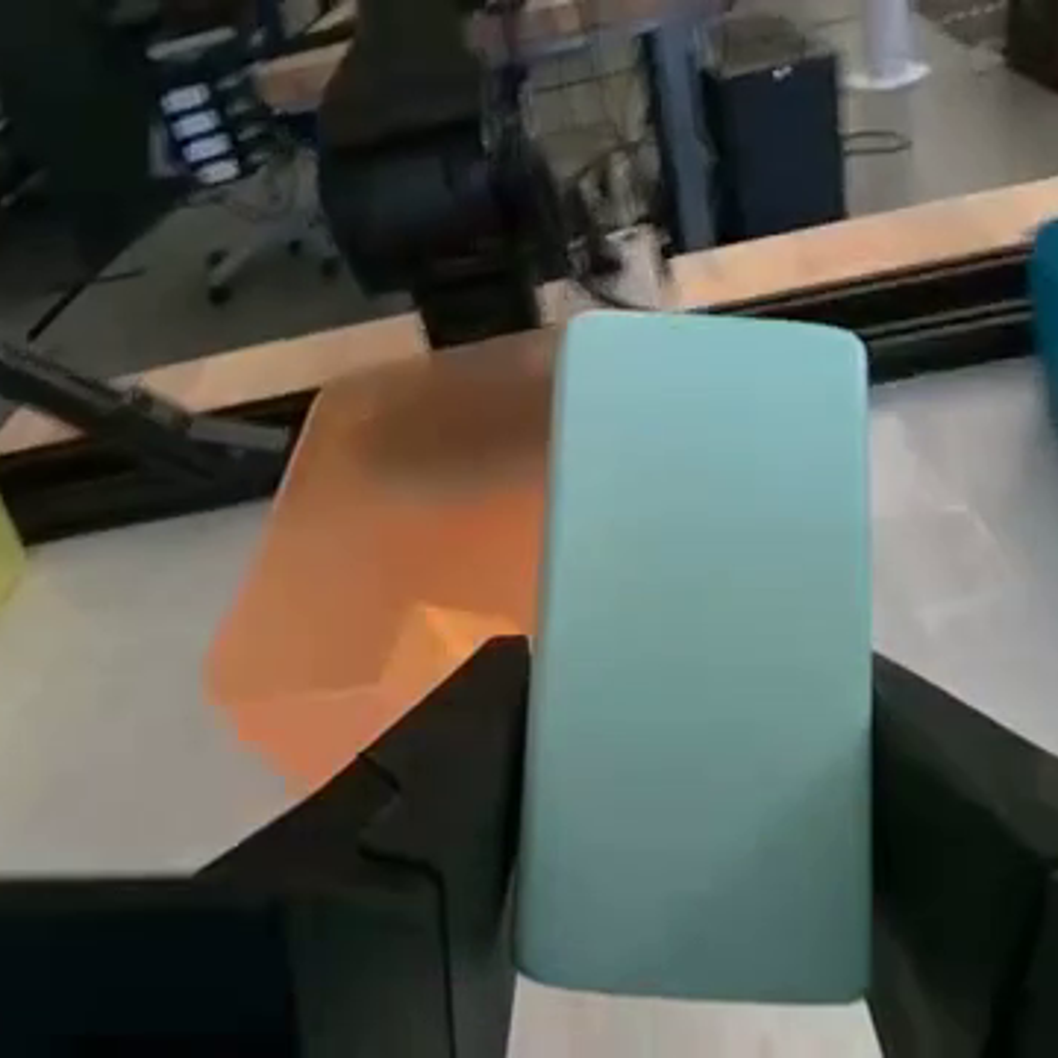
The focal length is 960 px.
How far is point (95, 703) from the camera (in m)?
0.367
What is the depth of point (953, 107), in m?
3.229
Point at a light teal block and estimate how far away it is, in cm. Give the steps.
Location: (695, 880)
Opposite edges: (695, 315), (695, 997)
Size in pixels = 997 - 315 = 682 px
True size ≈ 6.2 cm
Distance = focal length * true size / size in pixels = 960 * 6.2 / 682 = 8.7 cm
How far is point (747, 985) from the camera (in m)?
0.079
